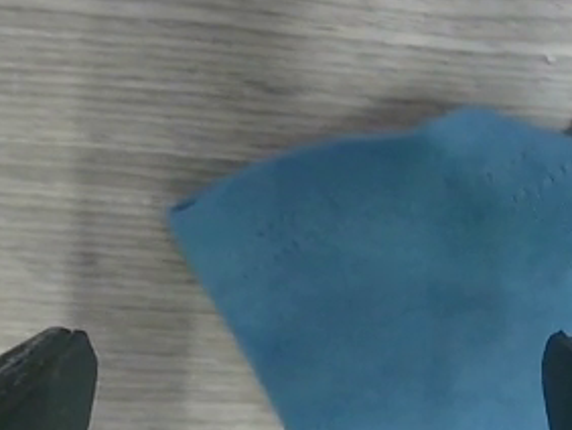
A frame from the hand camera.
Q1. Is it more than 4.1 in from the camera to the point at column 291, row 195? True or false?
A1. True

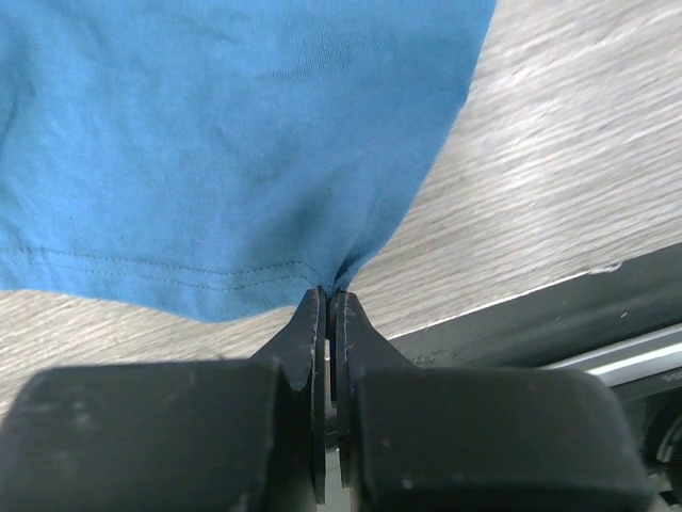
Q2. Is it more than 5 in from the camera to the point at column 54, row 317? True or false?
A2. True

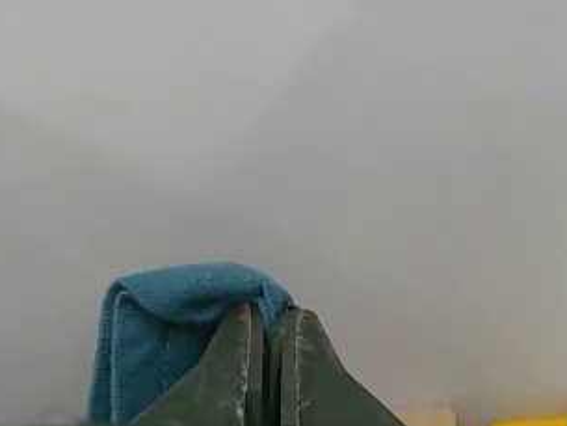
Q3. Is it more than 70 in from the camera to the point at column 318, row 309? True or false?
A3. False

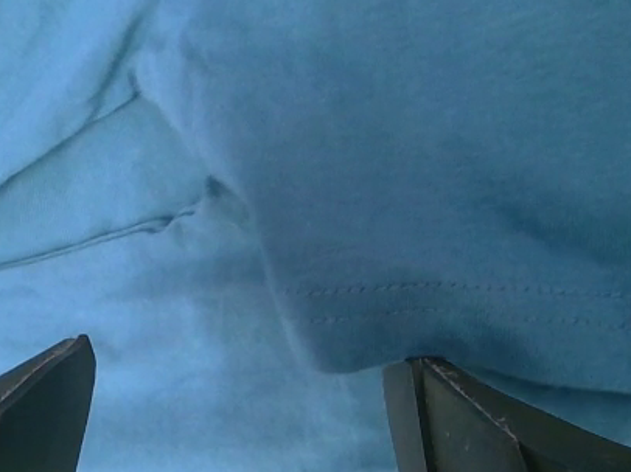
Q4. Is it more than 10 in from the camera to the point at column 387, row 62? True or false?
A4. False

